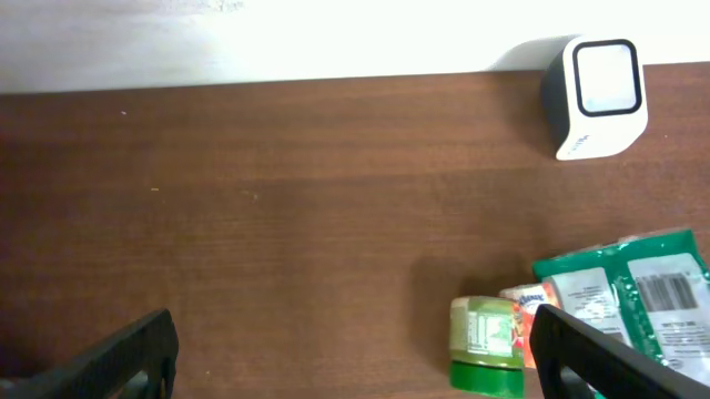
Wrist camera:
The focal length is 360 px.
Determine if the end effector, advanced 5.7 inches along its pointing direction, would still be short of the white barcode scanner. Yes.
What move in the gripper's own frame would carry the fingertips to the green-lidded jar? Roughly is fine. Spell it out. Four inches to the right; seven inches down; six inches forward.
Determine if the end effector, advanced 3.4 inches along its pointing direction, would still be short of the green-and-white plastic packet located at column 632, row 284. Yes.
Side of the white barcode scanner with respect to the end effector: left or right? Right.
